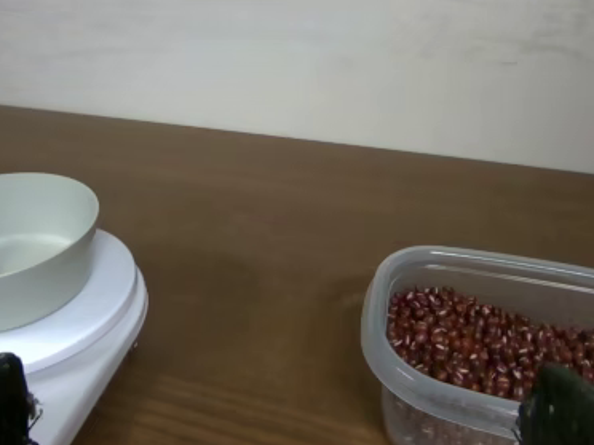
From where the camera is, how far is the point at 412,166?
0.580 meters

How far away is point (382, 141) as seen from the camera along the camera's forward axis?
2.024 feet

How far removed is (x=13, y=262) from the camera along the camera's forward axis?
33.9 cm

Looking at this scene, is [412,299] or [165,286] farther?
[165,286]

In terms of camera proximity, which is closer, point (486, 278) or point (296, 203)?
point (486, 278)

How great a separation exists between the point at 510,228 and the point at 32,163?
49.3 centimetres

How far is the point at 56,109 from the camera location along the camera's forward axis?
0.691 m

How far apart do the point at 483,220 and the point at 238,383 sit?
0.942ft

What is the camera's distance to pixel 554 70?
0.537 m

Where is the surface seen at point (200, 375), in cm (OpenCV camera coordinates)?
(-5.9, 9.3, 31.9)

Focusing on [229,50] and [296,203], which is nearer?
[296,203]

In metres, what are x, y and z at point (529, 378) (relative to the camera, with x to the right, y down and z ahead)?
(0.114, 0.077, 0.261)

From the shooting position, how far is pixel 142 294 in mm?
340

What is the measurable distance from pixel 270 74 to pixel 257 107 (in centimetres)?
4.6

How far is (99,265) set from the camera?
336mm

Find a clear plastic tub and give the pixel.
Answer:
(543,348)

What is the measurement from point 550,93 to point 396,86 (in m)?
0.161

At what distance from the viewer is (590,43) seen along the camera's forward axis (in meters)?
0.518
